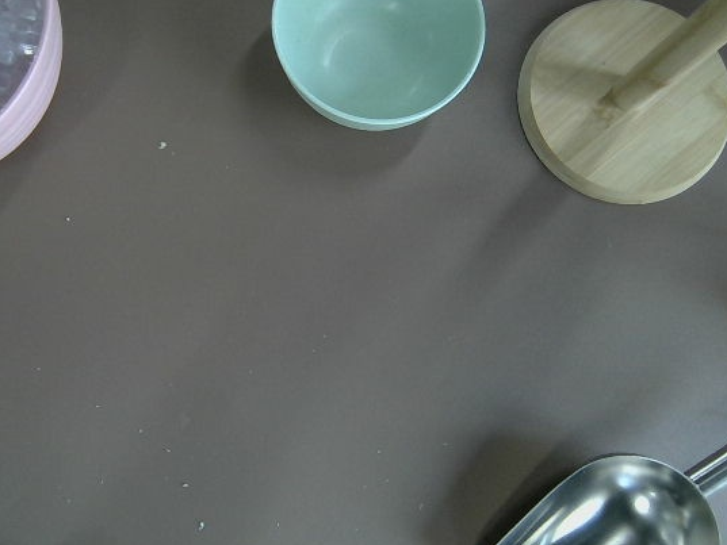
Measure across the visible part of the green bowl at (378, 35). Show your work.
Real size ≈ 13.1 cm
Opposite edges: (274, 42), (483, 42)
Size in pixels = 483 - 274 = 209 px
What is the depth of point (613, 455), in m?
0.410
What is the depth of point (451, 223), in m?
0.431
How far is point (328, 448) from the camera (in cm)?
40.8
